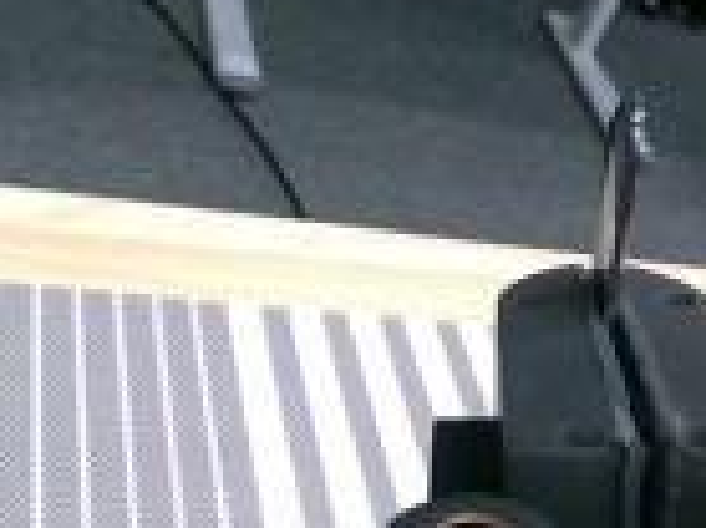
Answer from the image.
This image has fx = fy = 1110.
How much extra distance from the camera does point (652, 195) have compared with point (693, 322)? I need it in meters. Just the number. 1.83
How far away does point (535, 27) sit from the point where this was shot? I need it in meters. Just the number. 2.30
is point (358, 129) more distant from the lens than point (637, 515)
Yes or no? yes
